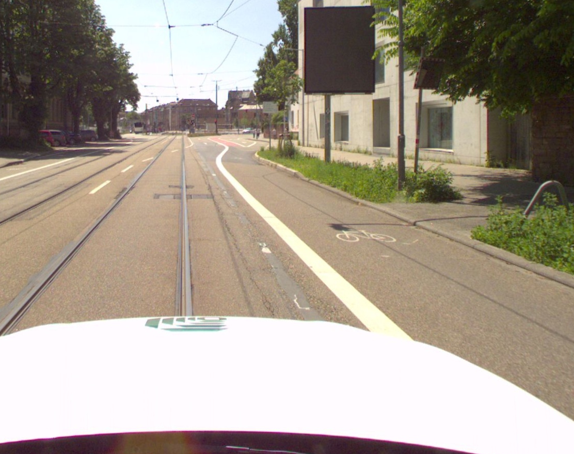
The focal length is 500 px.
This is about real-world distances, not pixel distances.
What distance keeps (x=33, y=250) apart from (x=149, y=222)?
2374 millimetres

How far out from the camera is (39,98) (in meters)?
33.0

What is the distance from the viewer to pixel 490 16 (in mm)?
10872

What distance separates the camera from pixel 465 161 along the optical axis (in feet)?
68.3

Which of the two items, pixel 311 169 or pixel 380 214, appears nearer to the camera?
pixel 380 214

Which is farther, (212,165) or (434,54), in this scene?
(212,165)

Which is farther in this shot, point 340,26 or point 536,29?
point 340,26

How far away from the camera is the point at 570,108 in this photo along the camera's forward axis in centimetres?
1298

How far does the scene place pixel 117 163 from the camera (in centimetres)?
2138

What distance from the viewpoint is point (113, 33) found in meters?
48.1

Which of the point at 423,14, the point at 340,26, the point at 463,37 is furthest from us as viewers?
the point at 340,26

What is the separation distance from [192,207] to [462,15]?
22.9ft

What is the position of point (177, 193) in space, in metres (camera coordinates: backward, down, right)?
(-11.83, -0.74, -2.67)

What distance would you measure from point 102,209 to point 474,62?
9515 mm

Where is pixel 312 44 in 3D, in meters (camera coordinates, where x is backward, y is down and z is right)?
(-17.70, -6.43, 0.87)

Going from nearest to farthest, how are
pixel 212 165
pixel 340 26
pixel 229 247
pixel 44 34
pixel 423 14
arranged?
pixel 229 247, pixel 423 14, pixel 340 26, pixel 212 165, pixel 44 34

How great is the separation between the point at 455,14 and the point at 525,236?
586 centimetres

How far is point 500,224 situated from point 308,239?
2643 mm

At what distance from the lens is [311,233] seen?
789cm

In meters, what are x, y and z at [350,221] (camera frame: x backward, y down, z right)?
(-9.26, -0.14, 0.99)

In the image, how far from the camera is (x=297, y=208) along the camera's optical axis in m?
10.4

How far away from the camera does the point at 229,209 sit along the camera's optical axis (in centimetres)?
962

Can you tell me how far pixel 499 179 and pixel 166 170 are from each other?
34.5 feet
